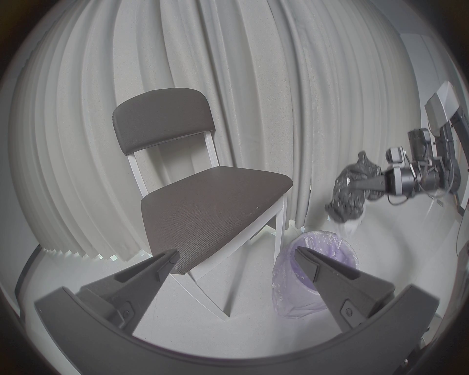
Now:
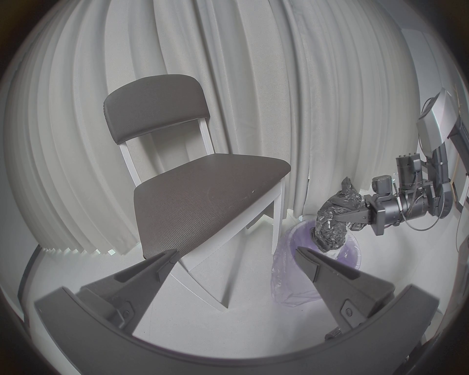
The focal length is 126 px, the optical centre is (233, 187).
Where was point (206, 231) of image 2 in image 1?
[214, 245]
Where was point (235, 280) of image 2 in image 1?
[237, 289]
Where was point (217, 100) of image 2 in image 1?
[223, 115]
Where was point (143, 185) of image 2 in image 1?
[150, 196]
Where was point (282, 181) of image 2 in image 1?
[284, 195]
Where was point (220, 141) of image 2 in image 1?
[225, 154]
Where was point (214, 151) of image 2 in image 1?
[219, 164]
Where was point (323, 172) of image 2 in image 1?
[324, 184]
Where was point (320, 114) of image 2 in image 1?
[321, 127]
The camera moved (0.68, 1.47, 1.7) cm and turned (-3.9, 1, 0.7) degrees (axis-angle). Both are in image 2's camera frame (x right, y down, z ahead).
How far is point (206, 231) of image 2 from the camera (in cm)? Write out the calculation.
In image 1: (214, 245)
Lens distortion: small
Corrected for the turn = (214, 245) rotated by (3.9, -1, -0.7) degrees = (213, 235)
Disparity in x = 213 - 206 = 7 px, too small to triangulate
Estimated depth: about 16.9 cm
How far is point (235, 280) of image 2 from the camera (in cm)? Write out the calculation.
In image 1: (237, 289)
Lens distortion: too large to triangulate
Estimated depth: about 45.9 cm
